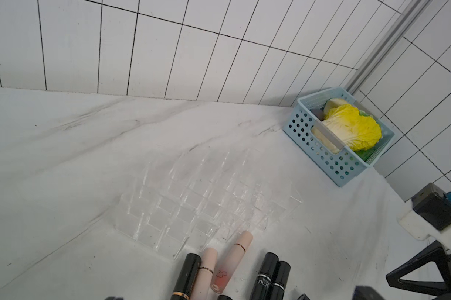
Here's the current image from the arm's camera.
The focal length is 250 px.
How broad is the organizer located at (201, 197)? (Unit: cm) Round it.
15
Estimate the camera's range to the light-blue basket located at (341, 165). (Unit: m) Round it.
0.53
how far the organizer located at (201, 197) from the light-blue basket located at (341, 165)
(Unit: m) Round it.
0.32
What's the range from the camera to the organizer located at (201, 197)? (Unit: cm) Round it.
39
